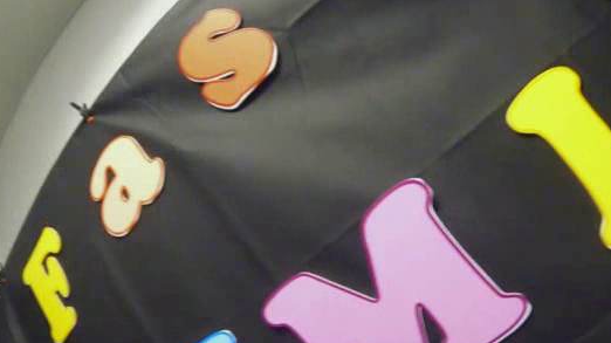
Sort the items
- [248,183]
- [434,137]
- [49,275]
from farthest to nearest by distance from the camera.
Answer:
[49,275], [248,183], [434,137]

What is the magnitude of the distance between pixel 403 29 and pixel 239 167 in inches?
15.60

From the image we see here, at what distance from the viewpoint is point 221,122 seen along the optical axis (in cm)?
69.4

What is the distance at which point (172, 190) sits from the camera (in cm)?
70.9

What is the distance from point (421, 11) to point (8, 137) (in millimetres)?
1904

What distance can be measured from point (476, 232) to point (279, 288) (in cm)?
32.0

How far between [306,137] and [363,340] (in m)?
0.369

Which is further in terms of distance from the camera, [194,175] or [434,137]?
[194,175]

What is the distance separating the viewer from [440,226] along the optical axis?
0.491 meters

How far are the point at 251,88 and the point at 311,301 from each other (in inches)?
17.29

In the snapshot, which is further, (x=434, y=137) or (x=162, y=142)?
(x=162, y=142)

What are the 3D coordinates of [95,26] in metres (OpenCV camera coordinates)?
(-0.787, -0.707, 1.228)

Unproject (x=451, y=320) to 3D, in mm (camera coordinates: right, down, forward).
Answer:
(208, 219, 452)

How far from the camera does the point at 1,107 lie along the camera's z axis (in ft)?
4.731

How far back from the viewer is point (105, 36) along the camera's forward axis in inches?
46.04

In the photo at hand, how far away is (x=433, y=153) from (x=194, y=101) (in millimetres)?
479

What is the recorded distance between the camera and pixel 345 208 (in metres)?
0.556

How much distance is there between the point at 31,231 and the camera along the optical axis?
0.929 meters

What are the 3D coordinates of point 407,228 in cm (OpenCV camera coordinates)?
(14.5, 8.6, 50.8)

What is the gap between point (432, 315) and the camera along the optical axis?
1.522 feet

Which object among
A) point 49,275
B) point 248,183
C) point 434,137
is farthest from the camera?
point 49,275

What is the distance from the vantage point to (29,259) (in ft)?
2.973

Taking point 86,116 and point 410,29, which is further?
point 86,116
